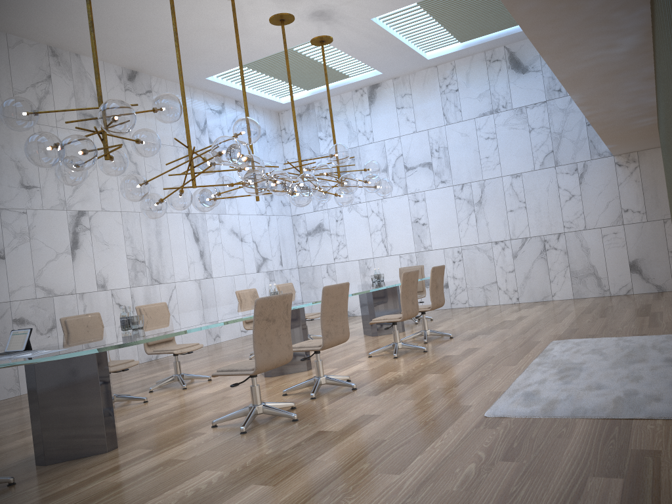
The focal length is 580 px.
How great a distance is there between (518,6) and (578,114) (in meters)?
8.17

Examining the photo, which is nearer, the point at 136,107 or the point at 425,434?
the point at 425,434

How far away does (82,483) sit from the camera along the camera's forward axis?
3663 millimetres

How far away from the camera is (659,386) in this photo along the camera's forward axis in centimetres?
411

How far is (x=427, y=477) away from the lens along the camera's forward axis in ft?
9.97

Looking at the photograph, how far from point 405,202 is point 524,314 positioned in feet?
13.0

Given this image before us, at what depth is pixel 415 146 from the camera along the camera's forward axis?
12258 millimetres

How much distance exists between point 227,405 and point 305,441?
5.55 feet

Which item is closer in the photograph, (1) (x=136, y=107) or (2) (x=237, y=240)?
(1) (x=136, y=107)

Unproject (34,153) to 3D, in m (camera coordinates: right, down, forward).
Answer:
(-2.30, -0.75, 4.44)

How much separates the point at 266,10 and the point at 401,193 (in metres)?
5.17

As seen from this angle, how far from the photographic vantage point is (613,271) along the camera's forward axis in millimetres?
10500

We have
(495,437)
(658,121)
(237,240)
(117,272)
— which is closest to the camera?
(495,437)

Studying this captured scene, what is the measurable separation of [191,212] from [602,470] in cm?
922

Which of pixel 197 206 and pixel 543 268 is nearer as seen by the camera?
pixel 197 206

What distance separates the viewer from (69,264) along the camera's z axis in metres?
8.57

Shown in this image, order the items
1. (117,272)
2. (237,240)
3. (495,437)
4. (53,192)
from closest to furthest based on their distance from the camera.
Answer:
(495,437) < (53,192) < (117,272) < (237,240)

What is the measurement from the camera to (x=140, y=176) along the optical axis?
5.88 m

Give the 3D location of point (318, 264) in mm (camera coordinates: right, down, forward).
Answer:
(-405, 283, 13546)

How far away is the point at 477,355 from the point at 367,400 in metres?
1.93

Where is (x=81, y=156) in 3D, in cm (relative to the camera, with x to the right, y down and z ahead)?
(-191, -71, 435)

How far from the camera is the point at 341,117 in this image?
13097 mm

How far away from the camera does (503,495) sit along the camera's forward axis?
270 cm
